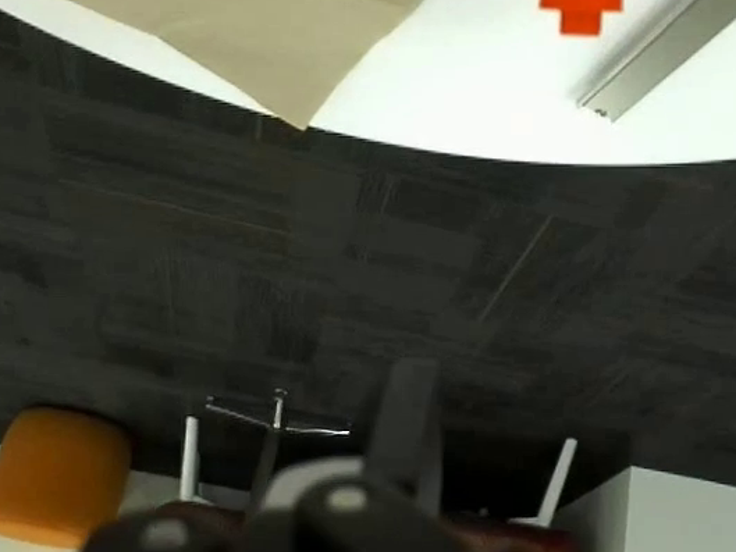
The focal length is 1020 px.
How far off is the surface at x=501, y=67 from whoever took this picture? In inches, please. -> 16
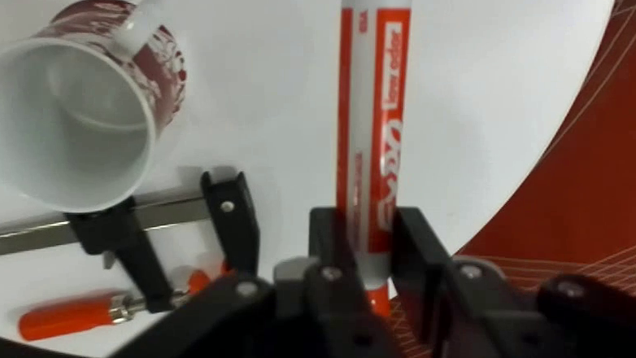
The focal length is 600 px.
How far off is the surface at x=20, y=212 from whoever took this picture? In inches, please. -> 16
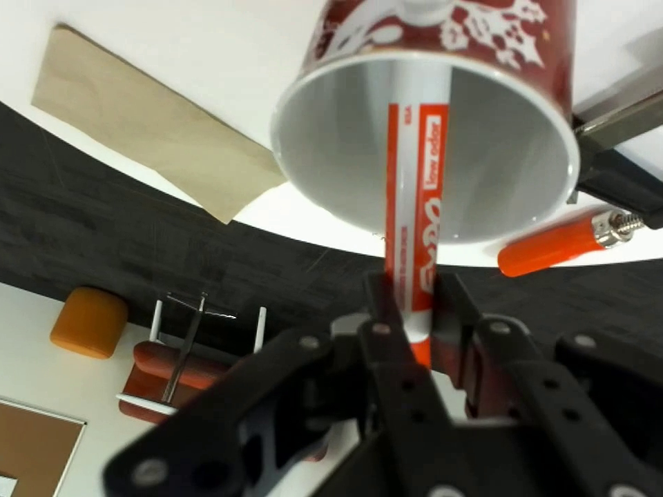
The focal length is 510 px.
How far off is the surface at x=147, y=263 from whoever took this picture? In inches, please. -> 128
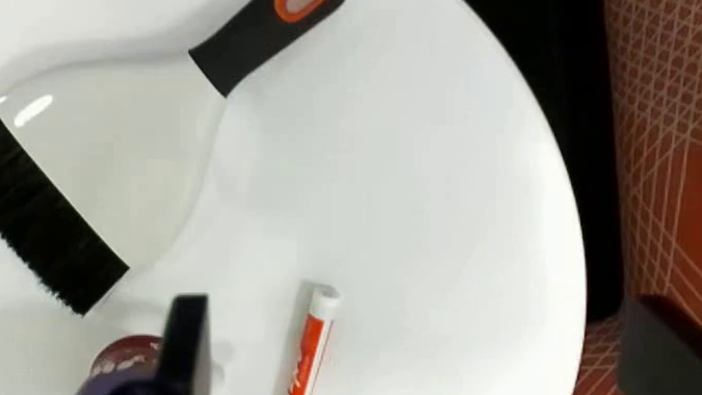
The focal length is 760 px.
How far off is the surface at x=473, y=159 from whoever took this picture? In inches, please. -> 20
